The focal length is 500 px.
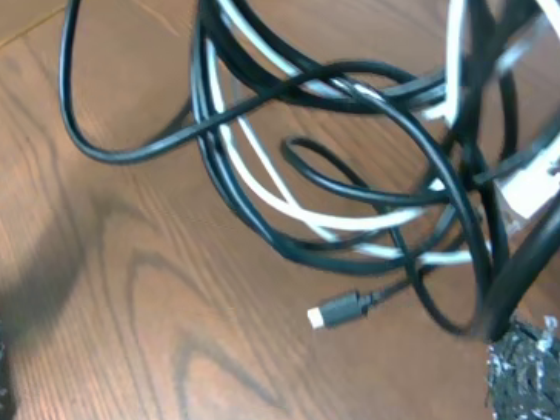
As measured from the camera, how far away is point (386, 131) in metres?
0.518

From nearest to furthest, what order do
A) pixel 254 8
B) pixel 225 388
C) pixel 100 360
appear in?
1. pixel 225 388
2. pixel 100 360
3. pixel 254 8

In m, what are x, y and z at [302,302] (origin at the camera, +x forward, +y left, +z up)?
(0.429, -0.017, -0.077)

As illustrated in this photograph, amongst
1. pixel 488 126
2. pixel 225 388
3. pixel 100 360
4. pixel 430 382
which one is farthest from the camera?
pixel 488 126

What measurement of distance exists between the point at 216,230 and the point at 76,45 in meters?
0.481

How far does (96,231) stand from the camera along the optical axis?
0.525 metres

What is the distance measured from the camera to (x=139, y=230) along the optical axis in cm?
51.3

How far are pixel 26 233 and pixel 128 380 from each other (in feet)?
0.777

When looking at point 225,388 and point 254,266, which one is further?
point 254,266

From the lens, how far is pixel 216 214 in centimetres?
50.3

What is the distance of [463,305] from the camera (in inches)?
15.73

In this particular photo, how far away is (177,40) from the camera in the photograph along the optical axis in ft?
2.318

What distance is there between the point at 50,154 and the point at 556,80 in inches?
22.89

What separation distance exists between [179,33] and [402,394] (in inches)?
22.59

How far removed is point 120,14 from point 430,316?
681mm

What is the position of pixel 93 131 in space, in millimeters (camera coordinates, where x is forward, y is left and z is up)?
(627, 244, 102)

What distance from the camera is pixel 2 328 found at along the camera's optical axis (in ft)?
1.570

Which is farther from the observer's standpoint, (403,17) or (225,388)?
(403,17)

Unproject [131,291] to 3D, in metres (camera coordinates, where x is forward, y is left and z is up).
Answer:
(0.471, 0.143, -0.078)

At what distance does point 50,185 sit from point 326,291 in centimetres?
36.9

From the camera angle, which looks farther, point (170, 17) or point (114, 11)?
point (114, 11)

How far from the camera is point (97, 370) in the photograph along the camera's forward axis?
43.0cm

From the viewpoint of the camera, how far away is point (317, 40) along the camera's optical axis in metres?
0.632
